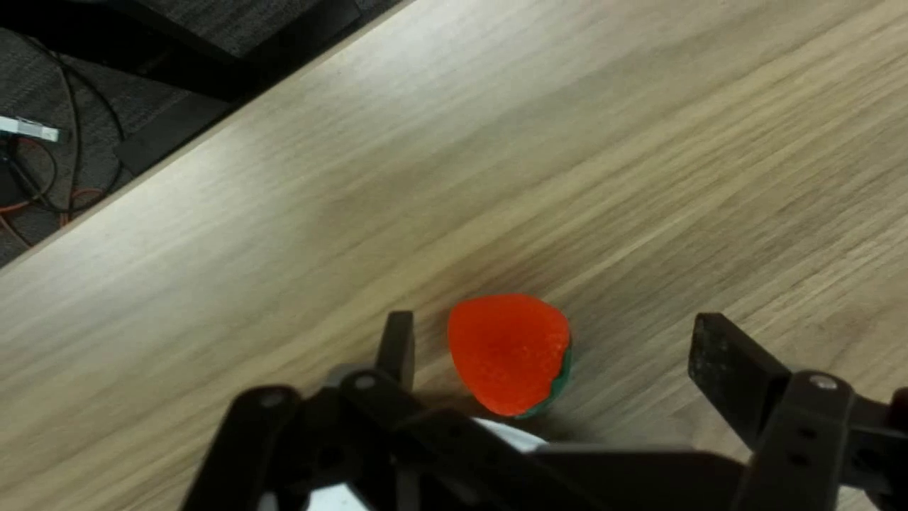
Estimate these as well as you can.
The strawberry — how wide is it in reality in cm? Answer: 4.2 centimeters
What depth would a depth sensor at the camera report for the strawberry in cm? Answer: 17.9 centimeters
